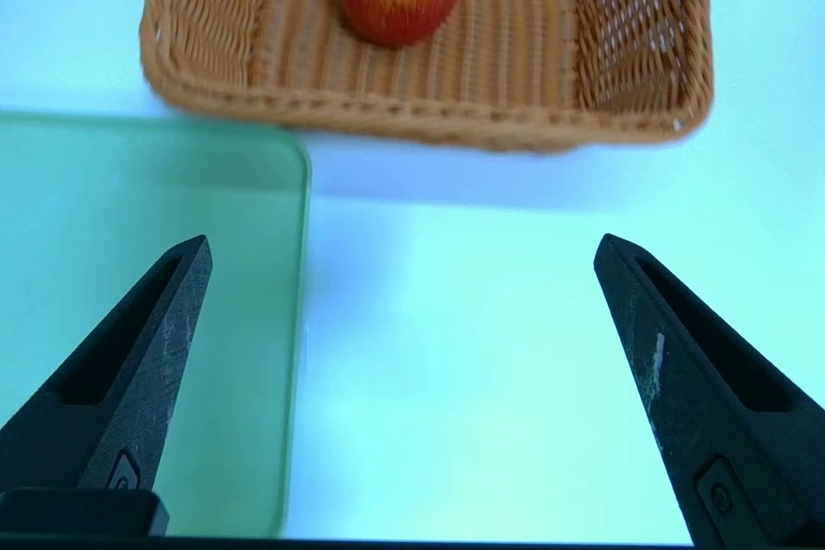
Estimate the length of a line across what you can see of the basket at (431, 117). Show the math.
True span ≈ 29.2 cm
Edge pixels: (144, 71), (712, 71)
Span in the image = 712 - 144 = 568 px
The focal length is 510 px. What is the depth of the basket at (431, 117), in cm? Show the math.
Distance = focal length * true span / span in the image = 510 * 29.2 / 568 = 26.2 cm
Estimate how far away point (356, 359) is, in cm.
30.8
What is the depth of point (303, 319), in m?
0.310
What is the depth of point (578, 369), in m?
0.311
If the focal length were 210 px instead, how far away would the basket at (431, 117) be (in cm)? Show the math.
Distance = focal length * true span / span in the image = 210 * 29.2 / 568 = 10.8 cm
